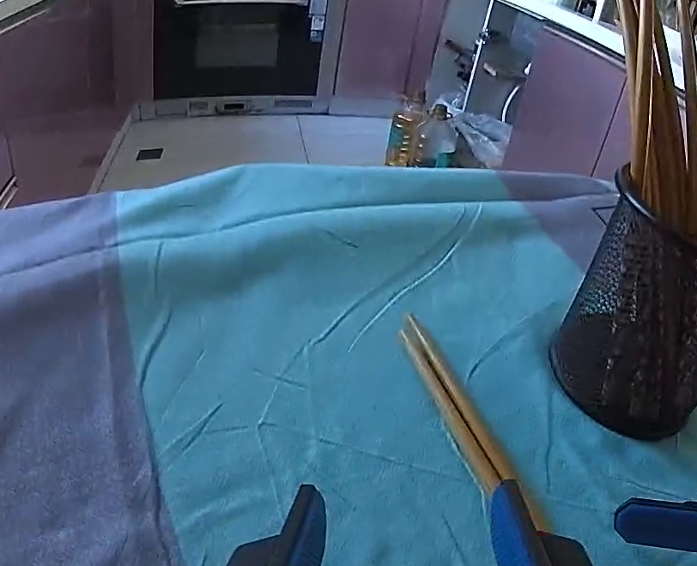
Given 0.17 m, is the spot at (x=348, y=195) nearer the camera than that? (yes/no)
No
Calculate the distance from the spot at (x=343, y=203) to the spot at (x=590, y=305). Report lengths in m. Number only.
0.146
Measure the spot at (x=275, y=75) to the spot at (x=391, y=258), straight line. Report lengths in m. Number only.
2.192
Which is more close to camera, the spot at (x=275, y=75) or the spot at (x=391, y=258)?
spot at (x=391, y=258)
